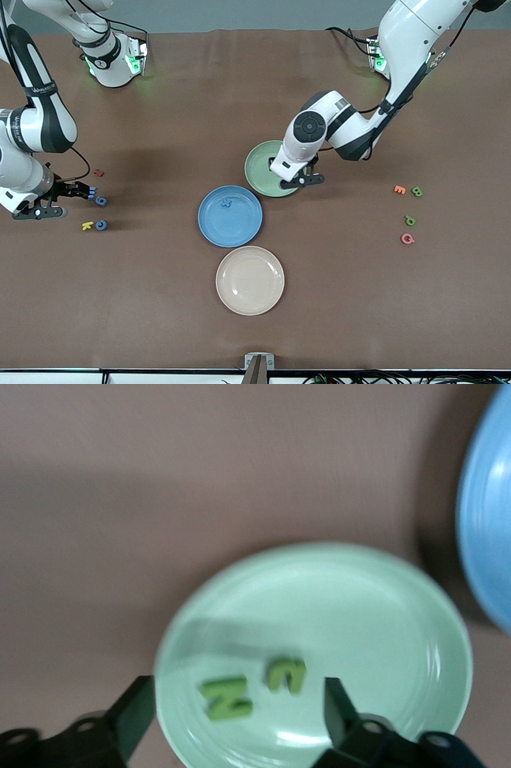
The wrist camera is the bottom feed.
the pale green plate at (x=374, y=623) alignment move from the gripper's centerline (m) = right: 0.085, then up: 0.031
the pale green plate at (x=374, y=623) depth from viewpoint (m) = 0.198
